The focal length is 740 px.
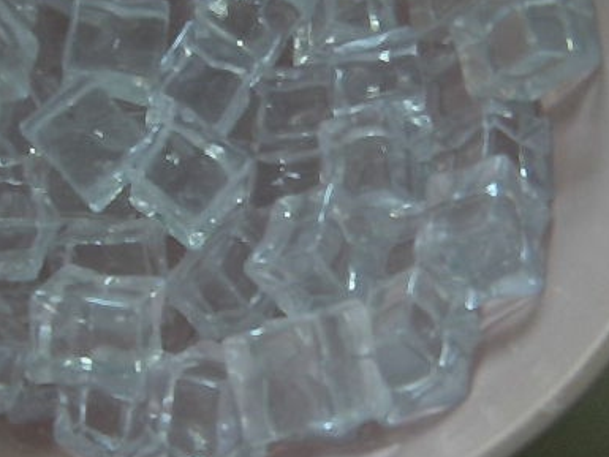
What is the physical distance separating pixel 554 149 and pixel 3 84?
12.9 cm

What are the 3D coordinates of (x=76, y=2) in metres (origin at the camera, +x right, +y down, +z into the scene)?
(-0.055, -0.055, 0.173)

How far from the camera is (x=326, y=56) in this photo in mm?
181

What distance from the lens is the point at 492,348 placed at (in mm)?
153

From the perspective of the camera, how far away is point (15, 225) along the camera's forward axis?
0.161m

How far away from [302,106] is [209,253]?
4.4cm

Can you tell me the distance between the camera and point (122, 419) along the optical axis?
0.148 m

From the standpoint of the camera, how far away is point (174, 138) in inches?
6.66

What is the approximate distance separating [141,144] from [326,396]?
72mm

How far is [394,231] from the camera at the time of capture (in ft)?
0.549

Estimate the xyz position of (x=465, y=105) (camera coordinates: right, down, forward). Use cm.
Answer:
(3.8, -3.0, 18.0)

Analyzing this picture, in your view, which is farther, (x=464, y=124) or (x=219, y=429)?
(x=464, y=124)

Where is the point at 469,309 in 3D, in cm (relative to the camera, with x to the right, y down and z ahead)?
(3.4, 1.7, 15.7)

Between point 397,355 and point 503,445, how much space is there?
0.129 feet

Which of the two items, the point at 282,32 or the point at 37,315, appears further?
the point at 282,32

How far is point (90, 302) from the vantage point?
15.3 centimetres

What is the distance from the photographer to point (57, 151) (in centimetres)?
16.6

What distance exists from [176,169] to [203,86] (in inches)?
0.90

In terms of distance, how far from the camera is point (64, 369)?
14.8cm

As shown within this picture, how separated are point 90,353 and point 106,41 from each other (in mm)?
75
